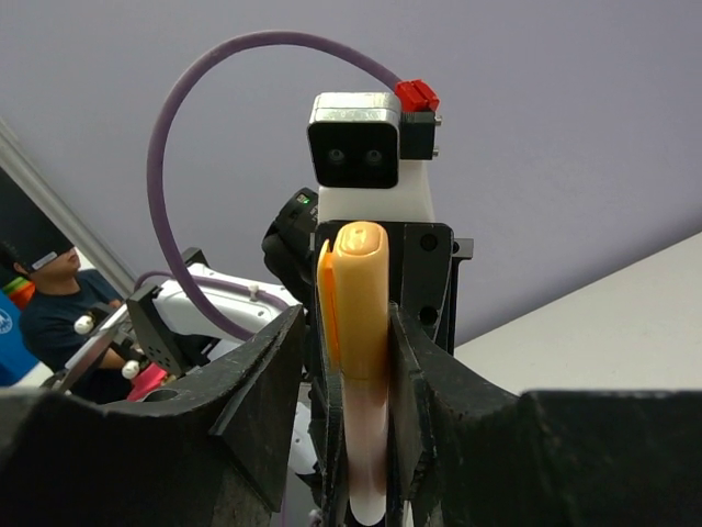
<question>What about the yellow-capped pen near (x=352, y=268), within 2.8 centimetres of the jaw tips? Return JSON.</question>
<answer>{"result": false}</answer>
